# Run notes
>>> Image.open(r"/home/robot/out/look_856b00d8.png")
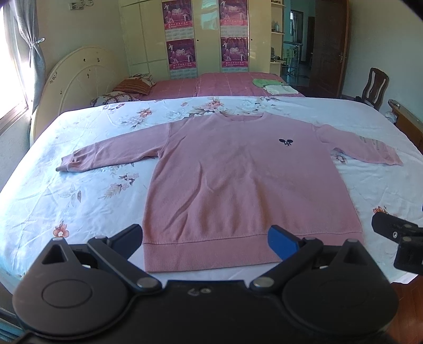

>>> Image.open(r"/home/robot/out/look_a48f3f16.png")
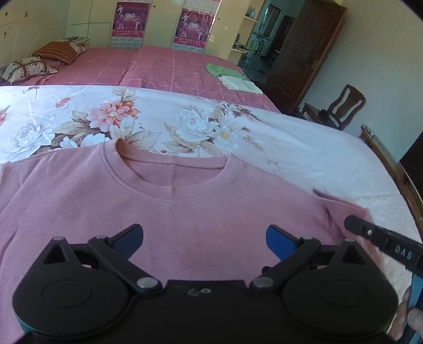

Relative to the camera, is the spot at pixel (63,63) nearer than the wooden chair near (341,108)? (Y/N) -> Y
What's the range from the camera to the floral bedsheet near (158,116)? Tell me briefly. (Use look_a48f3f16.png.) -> It's 0.335 m away.
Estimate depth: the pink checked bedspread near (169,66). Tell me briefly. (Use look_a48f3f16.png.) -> I'd say 1.177 m.
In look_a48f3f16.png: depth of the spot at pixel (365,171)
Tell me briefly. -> The spot at pixel (365,171) sits about 0.471 m away.
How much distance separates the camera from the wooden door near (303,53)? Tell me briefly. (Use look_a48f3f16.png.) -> Roughly 2.282 m.
